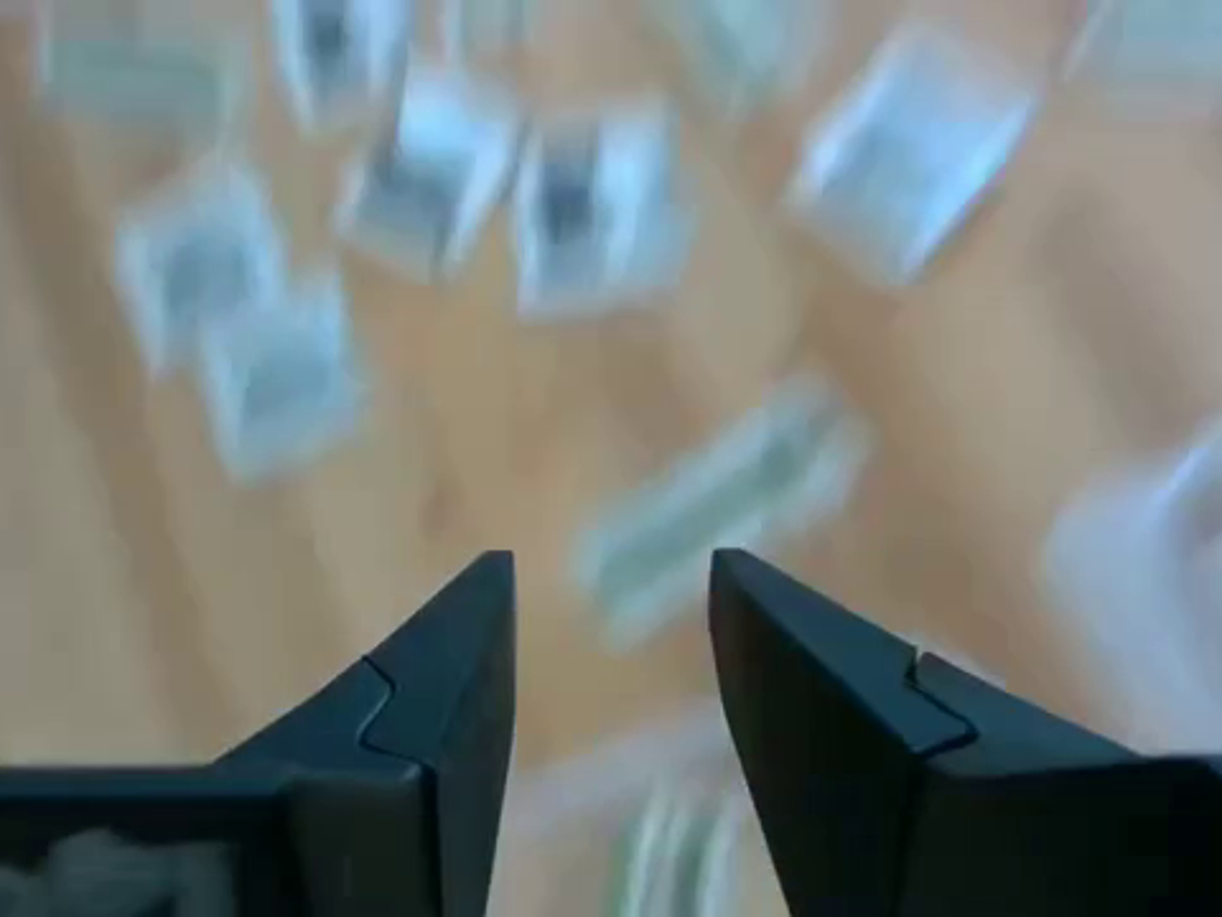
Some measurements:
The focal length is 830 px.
Hey, how wide's the white packet at 910,143? Answer in centimetres. A rough figure will do.
5 centimetres
how long is the white packet at 910,143 actually, not in the image
Answer in centimetres. A rough figure will do.
8 centimetres
